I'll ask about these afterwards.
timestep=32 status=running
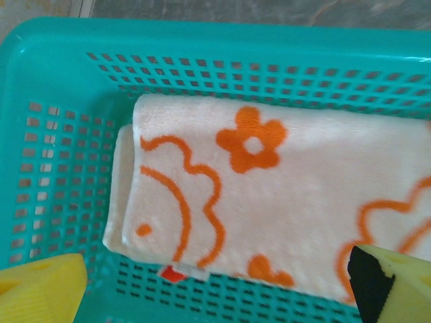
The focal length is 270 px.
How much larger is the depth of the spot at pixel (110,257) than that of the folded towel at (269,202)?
about 58 millimetres
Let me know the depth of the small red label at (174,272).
about 225 millimetres
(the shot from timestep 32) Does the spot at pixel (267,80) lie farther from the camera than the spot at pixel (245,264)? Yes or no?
no
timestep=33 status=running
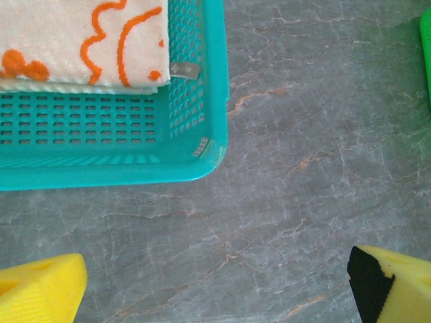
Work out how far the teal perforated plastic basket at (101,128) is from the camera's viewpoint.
about 279 millimetres
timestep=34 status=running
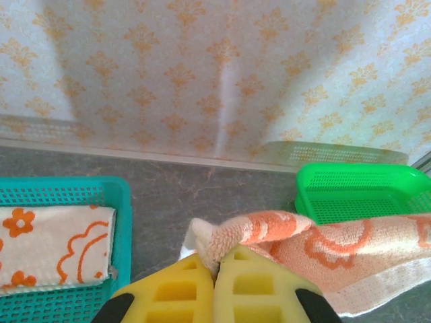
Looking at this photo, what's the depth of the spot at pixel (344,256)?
about 151 millimetres
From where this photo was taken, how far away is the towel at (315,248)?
about 151 millimetres
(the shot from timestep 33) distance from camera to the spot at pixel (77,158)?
about 259 millimetres
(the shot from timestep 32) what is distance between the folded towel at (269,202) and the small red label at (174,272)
about 103 millimetres
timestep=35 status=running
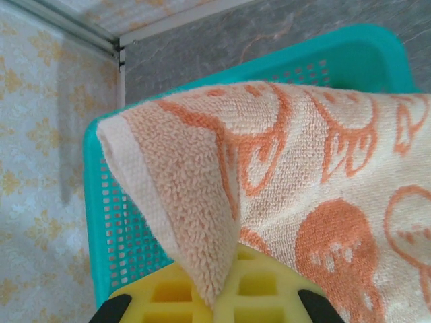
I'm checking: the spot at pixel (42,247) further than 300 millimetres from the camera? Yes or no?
yes
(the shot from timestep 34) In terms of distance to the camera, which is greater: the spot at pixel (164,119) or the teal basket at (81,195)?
the spot at pixel (164,119)
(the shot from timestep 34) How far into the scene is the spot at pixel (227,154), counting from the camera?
about 702 millimetres
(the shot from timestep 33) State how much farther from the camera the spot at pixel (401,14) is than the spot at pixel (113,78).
about 172 millimetres
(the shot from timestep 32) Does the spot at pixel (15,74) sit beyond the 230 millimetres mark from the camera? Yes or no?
no
